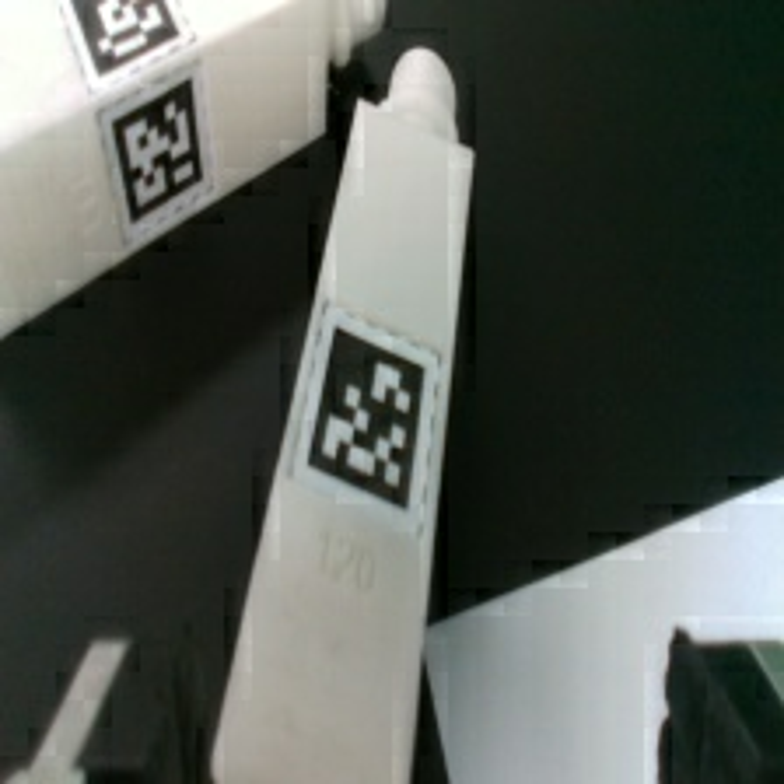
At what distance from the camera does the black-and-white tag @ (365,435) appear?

The depth is 10.8 cm.

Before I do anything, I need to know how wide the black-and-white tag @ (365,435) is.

Around 2.6 cm, I'd say.

